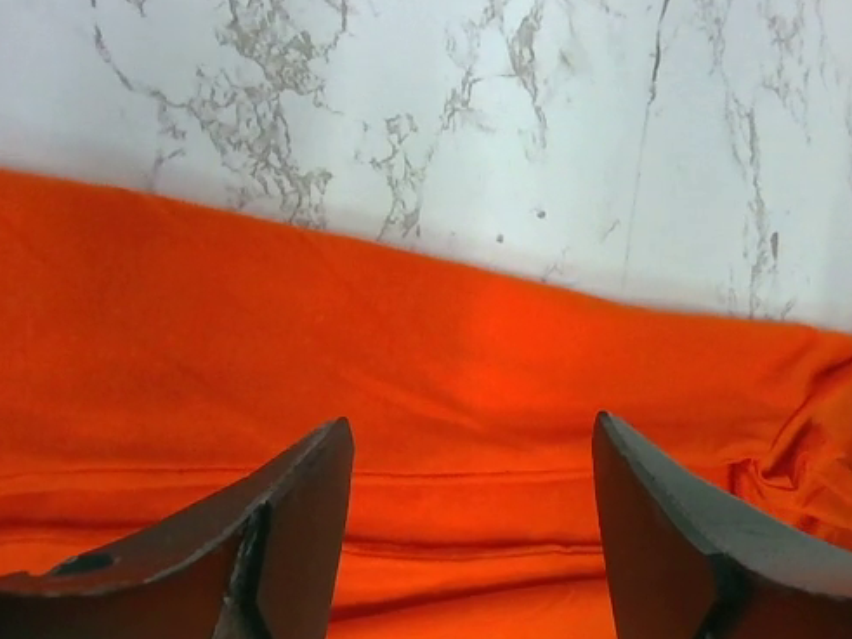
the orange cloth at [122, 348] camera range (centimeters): 19
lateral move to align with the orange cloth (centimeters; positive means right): -10
